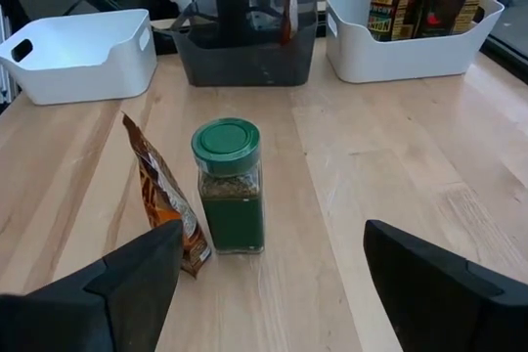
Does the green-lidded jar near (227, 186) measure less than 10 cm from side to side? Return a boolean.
True
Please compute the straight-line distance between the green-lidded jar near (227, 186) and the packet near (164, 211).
4.3 cm.
